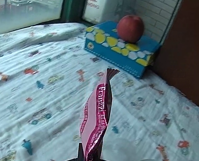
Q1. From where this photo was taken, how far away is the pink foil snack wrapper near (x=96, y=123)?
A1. approximately 9.5 cm

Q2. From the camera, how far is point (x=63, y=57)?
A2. approximately 49.1 cm

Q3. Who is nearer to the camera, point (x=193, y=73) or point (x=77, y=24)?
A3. point (x=193, y=73)

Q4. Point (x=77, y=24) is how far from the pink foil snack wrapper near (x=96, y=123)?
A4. approximately 66.9 cm

